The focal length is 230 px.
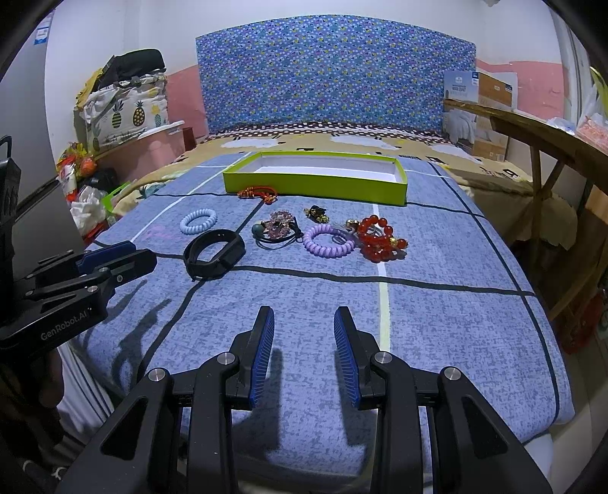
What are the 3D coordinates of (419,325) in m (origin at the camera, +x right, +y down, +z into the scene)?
(0.085, 0.051, 0.148)

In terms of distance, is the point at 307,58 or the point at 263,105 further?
the point at 263,105

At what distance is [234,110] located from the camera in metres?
1.36

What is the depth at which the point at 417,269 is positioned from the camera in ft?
0.64

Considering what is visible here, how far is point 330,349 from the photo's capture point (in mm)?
141

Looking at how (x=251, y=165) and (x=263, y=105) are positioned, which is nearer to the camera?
(x=251, y=165)

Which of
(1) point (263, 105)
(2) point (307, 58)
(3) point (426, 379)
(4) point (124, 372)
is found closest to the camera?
(3) point (426, 379)

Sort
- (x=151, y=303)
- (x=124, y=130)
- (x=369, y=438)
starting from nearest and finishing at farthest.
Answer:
(x=369, y=438) < (x=151, y=303) < (x=124, y=130)

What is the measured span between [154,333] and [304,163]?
0.40 metres

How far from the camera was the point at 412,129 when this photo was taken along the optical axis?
1302mm

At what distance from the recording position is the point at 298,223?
270 mm

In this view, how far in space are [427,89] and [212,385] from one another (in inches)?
69.44

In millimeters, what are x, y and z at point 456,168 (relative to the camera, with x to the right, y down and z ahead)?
(602, -338, 720)

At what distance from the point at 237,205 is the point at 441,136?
1.60m

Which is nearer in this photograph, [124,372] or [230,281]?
[124,372]

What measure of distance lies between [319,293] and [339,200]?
6.76 inches

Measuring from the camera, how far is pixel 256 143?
1009 millimetres

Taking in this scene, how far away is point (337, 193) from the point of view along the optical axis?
313mm

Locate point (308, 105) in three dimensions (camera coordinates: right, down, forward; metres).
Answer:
(0.043, -0.980, 1.311)

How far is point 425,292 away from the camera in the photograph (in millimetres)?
174

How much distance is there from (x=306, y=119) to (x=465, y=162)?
3.379ft

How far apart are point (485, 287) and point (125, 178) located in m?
1.46

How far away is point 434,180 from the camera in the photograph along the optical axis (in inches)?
15.29
